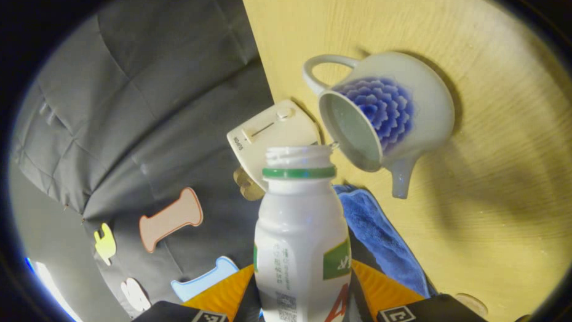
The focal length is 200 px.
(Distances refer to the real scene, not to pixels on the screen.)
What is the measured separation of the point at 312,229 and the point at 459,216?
7.29 inches

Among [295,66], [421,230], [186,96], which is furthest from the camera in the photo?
[186,96]

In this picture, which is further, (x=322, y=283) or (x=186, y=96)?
(x=186, y=96)

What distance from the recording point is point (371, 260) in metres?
0.426

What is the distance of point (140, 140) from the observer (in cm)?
62.6

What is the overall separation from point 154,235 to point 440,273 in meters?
0.859

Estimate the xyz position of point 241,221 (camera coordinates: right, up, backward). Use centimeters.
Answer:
(-13.3, -19.9, -53.9)

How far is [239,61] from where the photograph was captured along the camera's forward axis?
581 millimetres

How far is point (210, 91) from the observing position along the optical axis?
61.7 cm

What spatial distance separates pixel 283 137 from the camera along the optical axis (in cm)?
34.3

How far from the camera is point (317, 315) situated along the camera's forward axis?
0.076 m

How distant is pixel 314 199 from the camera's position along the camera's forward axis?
8.8cm

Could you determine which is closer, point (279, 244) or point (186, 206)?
point (279, 244)

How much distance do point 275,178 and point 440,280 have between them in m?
0.390

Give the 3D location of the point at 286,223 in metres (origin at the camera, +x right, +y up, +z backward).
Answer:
(0.000, -0.032, -0.085)

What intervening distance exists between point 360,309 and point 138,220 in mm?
874

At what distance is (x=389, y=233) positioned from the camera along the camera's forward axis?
308mm

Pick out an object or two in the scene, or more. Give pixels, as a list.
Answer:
- tabletop (506,199)
- open teapot (389,112)
